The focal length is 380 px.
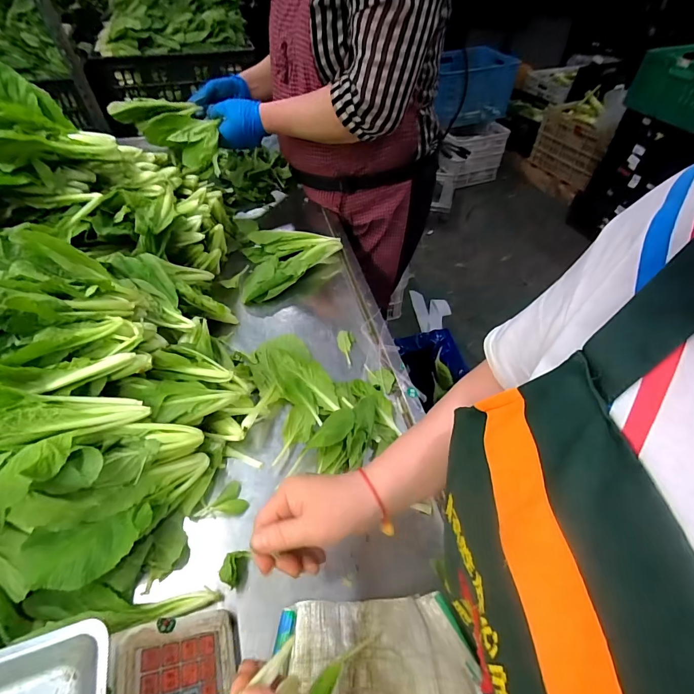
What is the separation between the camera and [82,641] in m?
0.282

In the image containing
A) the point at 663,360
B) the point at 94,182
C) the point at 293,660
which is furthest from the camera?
the point at 94,182

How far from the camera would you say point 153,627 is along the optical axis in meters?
0.325

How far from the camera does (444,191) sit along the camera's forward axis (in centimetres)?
233.1

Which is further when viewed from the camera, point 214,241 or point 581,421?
point 214,241

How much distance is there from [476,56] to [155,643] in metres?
2.576

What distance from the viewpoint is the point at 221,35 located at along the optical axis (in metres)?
1.135

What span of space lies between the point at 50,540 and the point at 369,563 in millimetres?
322

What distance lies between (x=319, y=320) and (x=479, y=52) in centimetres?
218.7

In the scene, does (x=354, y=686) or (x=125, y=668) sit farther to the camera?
(x=354, y=686)

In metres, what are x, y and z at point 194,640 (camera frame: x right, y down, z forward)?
(-0.137, 0.263, 0.338)

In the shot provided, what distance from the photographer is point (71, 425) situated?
0.382 m

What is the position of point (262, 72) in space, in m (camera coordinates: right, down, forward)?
(-0.181, -0.587, 0.805)

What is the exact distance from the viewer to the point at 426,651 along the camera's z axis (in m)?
0.353

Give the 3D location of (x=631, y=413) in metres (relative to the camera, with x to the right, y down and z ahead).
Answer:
(0.147, 0.034, 0.194)

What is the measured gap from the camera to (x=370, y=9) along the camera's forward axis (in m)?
0.534

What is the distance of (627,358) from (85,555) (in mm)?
476

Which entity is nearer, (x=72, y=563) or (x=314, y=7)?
(x=72, y=563)

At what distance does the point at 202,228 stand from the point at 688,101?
1.899 metres

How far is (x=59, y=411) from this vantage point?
0.380 metres

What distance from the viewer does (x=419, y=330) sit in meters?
1.757

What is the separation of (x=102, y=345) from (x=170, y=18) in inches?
46.86

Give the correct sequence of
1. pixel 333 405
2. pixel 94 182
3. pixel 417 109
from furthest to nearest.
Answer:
pixel 417 109, pixel 94 182, pixel 333 405
